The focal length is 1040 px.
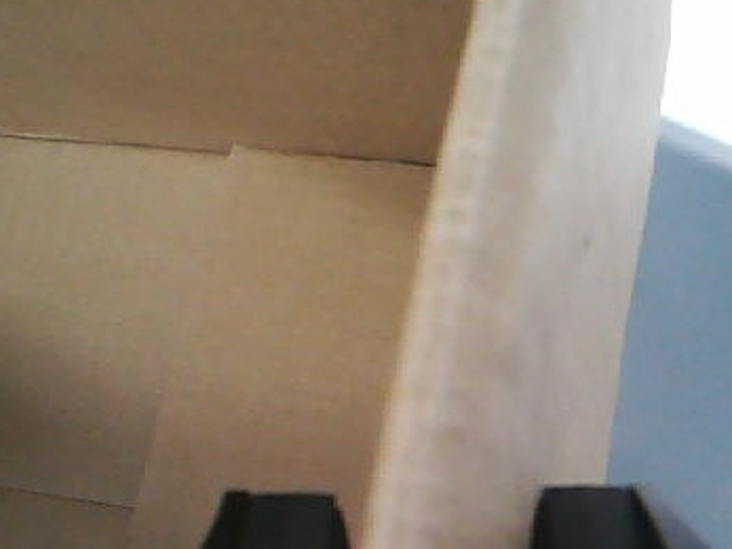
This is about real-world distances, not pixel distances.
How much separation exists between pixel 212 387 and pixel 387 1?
0.154 m

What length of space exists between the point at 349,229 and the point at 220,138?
2.29 inches

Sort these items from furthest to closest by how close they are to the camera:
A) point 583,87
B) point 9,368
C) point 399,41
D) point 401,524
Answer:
1. point 9,368
2. point 399,41
3. point 583,87
4. point 401,524

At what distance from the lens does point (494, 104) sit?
9.2 cm

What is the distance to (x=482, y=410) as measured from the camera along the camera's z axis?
3.47 inches

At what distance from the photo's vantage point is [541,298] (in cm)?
11.0

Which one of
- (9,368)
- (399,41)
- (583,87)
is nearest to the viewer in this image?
(583,87)

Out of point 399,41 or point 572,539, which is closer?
point 572,539

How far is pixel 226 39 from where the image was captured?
0.982ft

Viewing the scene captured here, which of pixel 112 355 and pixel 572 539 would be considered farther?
pixel 112 355

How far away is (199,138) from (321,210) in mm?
53

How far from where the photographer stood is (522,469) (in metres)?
0.104

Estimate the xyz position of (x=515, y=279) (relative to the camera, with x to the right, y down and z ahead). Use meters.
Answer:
(0.014, 0.001, 0.097)

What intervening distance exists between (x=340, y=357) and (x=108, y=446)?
0.281ft

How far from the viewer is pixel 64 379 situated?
0.372m

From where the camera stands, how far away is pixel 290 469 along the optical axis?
1.119 ft

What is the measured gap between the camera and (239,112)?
1.132ft

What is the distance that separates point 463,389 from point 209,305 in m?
0.284

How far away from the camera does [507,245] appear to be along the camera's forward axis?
0.310 ft

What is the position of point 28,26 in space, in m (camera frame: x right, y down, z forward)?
(-0.100, -0.074, 0.318)

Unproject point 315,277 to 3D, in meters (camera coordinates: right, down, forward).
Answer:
(-0.017, 0.001, 0.357)

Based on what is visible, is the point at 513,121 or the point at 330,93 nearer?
the point at 513,121

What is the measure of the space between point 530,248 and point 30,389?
306 millimetres
